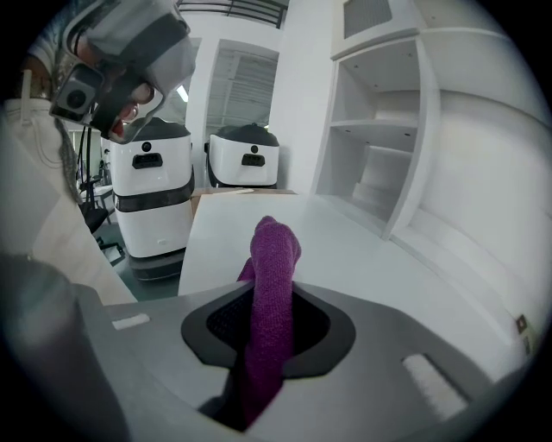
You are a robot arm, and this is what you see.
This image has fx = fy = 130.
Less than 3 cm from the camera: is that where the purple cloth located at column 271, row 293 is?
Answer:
Nope
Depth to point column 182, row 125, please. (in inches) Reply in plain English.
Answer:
Along the camera's viewing axis, point column 182, row 125 is 23.9 in out.
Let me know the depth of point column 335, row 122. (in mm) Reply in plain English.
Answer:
From the lens, point column 335, row 122 is about 323 mm away.
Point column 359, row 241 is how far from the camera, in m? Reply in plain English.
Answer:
From where the picture was taken, point column 359, row 241 is about 0.228 m away.
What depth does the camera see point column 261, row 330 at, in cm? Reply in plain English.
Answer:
Along the camera's viewing axis, point column 261, row 330 is 6.4 cm out.
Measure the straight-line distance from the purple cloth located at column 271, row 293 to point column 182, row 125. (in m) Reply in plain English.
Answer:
The direct distance between the purple cloth located at column 271, row 293 and point column 182, row 125 works out to 0.983 m.
